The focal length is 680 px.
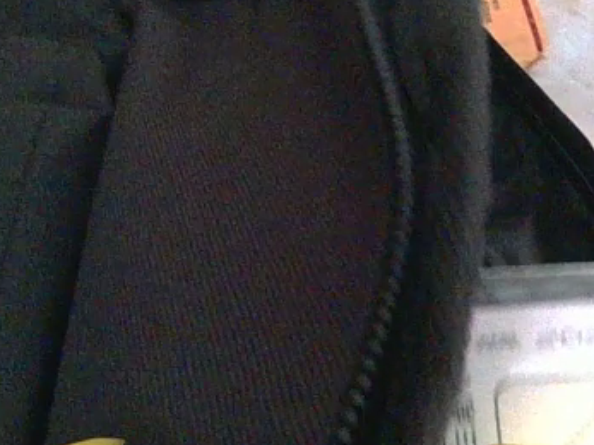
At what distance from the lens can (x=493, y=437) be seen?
97 millimetres

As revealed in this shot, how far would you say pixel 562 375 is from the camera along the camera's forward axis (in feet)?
0.319

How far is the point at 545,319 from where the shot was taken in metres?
0.100

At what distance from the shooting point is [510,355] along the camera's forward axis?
0.324ft

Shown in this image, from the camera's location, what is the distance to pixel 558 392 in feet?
0.318

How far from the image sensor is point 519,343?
9.9 cm

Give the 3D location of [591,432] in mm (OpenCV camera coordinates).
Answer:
(42, 30, 95)

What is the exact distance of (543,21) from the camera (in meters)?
0.411

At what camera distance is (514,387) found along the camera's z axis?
0.322 ft

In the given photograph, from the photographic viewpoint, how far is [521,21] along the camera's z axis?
380mm
